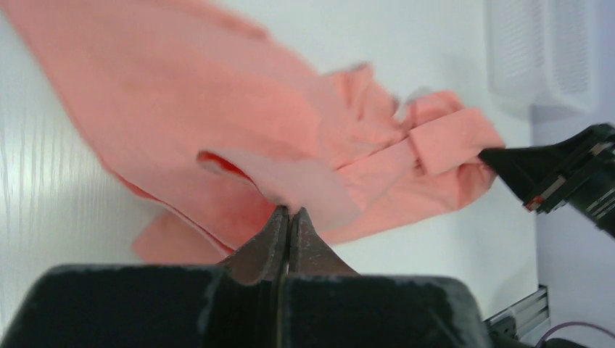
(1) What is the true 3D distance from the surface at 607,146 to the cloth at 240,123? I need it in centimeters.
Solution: Around 33.0 cm.
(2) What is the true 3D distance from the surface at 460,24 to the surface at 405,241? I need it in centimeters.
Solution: Around 39.0 cm.
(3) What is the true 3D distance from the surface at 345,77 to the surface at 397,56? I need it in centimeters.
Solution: Around 12.3 cm.
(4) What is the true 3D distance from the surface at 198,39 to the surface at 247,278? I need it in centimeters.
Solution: Around 22.8 cm.
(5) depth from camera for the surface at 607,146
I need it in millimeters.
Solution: Around 283 mm.
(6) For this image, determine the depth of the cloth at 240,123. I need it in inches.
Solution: Around 10.1 in.
